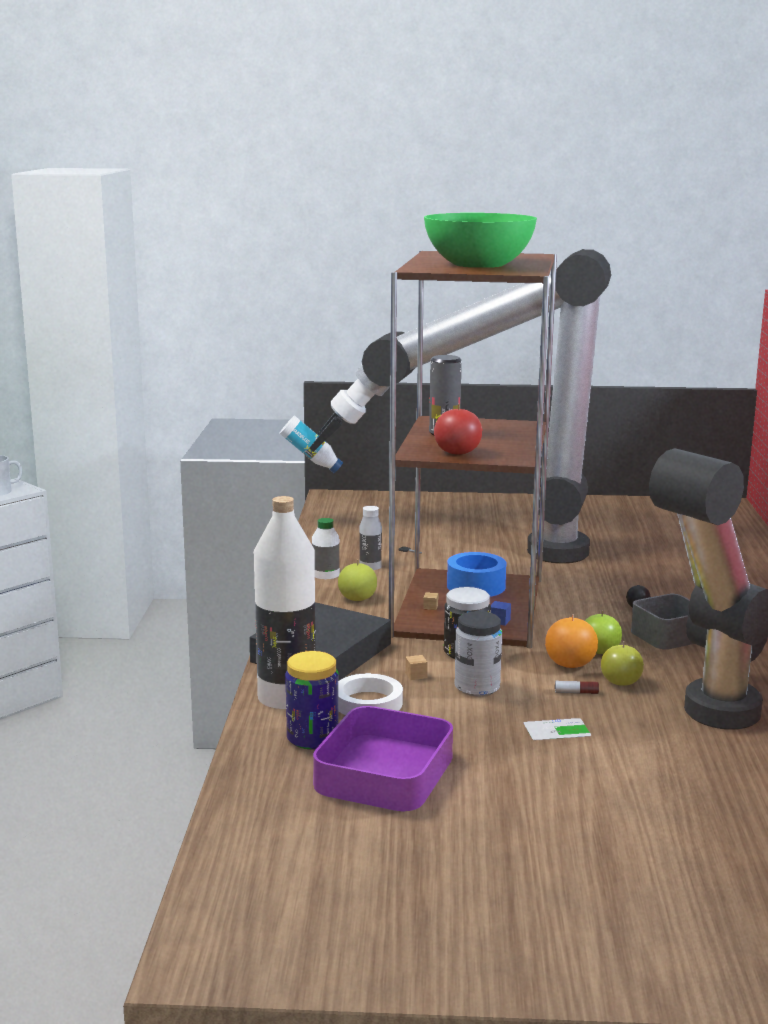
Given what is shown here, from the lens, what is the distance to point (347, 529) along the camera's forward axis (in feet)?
8.608

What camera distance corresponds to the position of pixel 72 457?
156.21 inches

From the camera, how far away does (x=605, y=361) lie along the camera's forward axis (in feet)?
13.962

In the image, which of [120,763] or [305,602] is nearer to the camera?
[305,602]

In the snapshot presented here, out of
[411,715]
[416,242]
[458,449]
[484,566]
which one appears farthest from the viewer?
[416,242]

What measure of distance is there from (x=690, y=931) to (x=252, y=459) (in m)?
2.051

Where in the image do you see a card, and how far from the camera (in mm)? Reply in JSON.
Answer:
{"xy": [557, 729], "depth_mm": 1785}

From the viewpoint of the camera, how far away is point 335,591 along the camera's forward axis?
2.289 m

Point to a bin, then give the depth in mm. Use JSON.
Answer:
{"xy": [658, 627], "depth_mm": 2047}

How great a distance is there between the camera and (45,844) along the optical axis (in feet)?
9.863

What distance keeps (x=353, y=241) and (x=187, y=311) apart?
23.77 inches

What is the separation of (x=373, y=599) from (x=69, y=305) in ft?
6.529

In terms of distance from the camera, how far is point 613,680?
6.252ft

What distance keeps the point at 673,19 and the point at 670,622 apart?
2.594 meters

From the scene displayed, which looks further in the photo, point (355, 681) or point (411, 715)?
point (355, 681)

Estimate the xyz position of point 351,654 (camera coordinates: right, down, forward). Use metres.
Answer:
(-0.051, 0.223, 1.952)

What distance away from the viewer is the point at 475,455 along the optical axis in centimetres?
202.7

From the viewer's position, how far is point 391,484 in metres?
2.007

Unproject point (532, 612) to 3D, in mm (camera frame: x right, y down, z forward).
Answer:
(242, 164, 2034)
